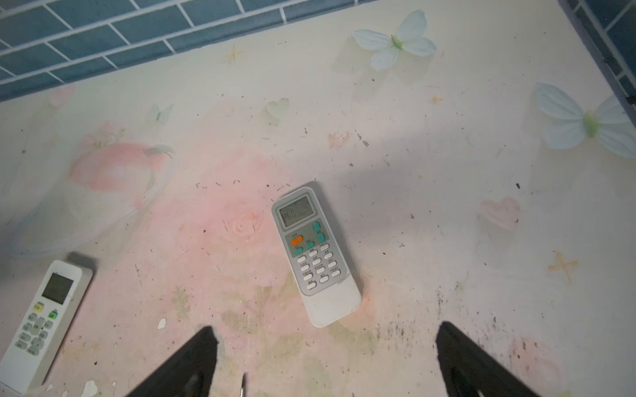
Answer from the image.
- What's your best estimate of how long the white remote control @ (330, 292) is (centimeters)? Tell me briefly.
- Looks like 13.4 cm.
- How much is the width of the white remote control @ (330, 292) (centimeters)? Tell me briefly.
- About 5.4 cm across.
